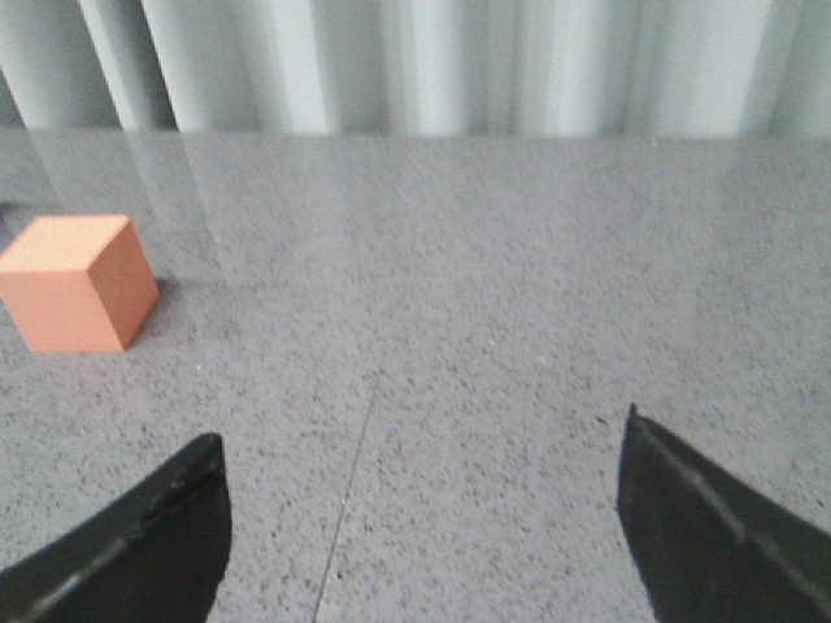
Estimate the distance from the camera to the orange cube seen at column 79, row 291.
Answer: around 37.1 centimetres
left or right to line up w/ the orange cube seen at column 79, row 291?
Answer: left
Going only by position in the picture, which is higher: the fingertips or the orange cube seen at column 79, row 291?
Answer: the orange cube seen at column 79, row 291
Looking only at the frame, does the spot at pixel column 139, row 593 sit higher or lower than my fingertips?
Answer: lower
